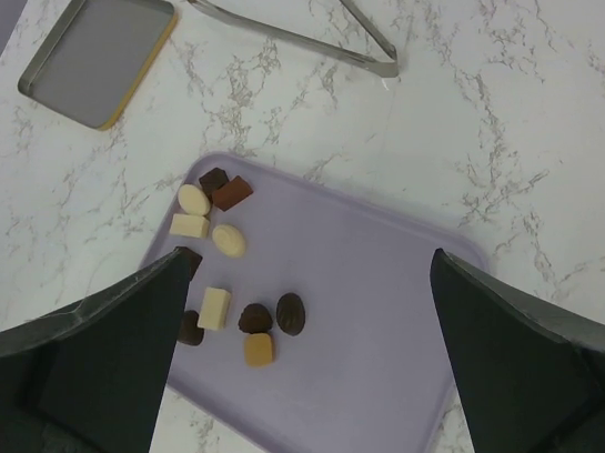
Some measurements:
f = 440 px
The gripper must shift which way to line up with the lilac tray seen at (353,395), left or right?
Right.
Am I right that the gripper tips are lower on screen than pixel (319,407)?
No.
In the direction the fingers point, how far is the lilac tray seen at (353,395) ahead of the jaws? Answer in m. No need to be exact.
Approximately 0.03 m.
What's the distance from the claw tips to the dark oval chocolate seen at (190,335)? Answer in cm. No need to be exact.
Approximately 29 cm.
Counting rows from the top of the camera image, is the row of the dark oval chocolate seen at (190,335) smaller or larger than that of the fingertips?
Larger.
